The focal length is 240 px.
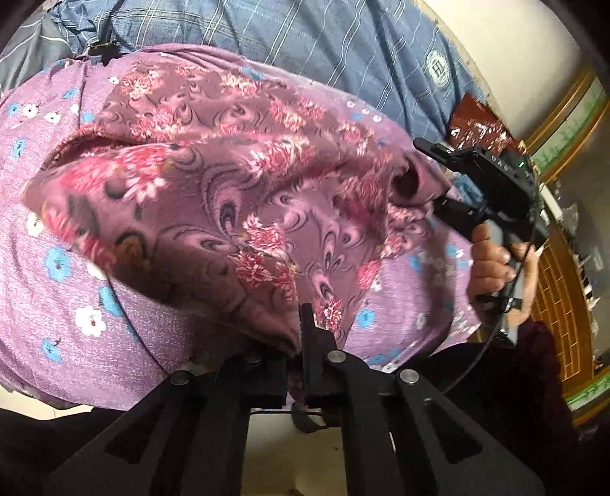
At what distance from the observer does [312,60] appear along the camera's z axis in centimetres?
38.8

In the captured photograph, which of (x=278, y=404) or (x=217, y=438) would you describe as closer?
(x=217, y=438)

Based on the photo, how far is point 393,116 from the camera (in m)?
0.52

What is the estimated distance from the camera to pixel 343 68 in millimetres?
410

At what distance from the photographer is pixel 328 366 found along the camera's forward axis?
75 mm

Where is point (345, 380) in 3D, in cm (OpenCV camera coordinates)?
(1.8, 4.3, 6.7)

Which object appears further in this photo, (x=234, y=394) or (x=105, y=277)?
(x=105, y=277)

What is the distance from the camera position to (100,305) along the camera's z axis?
0.10 m

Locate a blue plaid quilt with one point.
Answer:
(343, 46)

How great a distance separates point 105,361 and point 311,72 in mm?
576

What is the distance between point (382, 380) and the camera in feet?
0.23

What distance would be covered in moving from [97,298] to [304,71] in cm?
53.4

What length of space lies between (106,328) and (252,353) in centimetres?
9.7

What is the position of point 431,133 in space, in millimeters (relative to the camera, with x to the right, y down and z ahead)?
(449, -376, 596)

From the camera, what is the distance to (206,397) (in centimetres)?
6.1

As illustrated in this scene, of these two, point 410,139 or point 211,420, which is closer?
point 211,420

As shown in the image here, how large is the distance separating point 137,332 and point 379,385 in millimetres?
129

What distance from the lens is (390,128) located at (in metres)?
0.50

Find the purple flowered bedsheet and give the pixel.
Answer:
[57,237]
